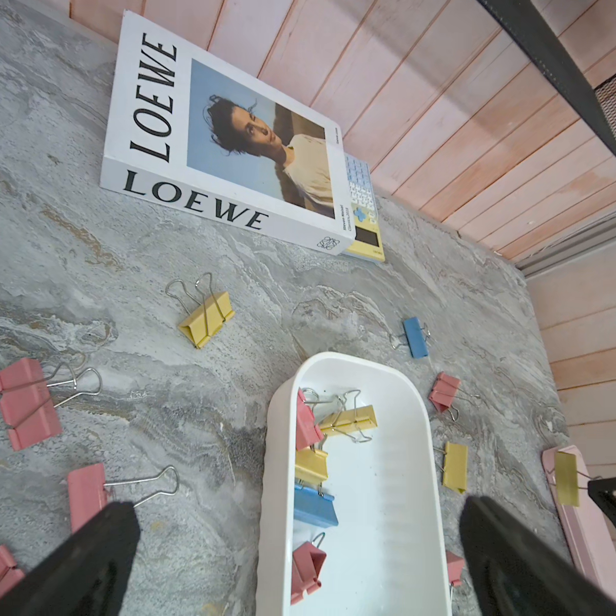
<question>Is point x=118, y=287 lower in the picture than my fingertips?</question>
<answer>no</answer>
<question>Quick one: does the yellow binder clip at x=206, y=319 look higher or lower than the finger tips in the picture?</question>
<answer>higher</answer>
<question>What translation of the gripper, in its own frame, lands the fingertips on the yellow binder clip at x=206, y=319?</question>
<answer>left: 80 mm / down: 51 mm / forward: 204 mm</answer>
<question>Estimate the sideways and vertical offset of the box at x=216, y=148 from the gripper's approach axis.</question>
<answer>left: 80 mm / up: 71 mm</answer>
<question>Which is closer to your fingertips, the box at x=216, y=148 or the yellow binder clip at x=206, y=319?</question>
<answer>the yellow binder clip</answer>
